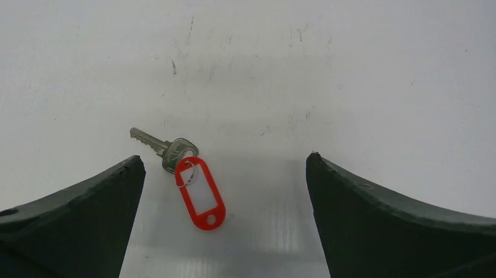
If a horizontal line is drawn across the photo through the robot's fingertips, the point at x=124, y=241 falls below it.
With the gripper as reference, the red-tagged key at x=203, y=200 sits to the left.
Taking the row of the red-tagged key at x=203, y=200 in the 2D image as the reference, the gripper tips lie above it.
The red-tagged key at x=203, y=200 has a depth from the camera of 6.7 inches.
